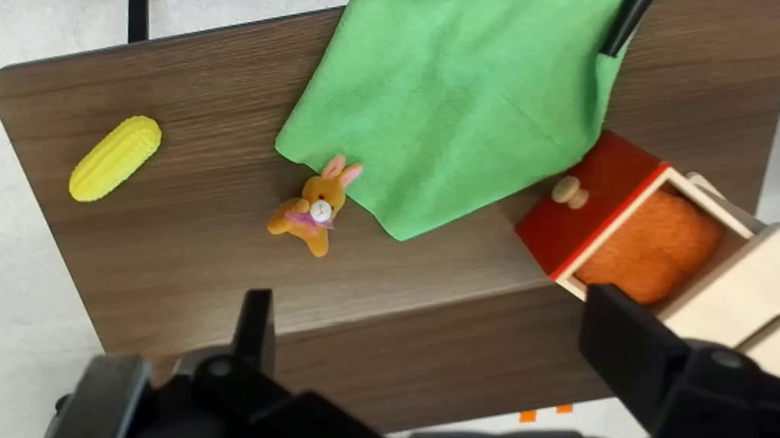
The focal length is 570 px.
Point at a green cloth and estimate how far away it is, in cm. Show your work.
Pixel: (459, 90)
Endpoints: (346, 5), (597, 138)
Size in the image = sqrt((597 - 346)^2 + (138 - 5)^2) = 284 px
Physical size ≈ 21.6 cm
Distance from the camera = focal length * physical size / size in the image = 570 * 21.6 / 284 = 43.4 cm
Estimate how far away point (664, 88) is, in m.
0.451
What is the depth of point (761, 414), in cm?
11.0
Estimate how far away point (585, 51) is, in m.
0.420
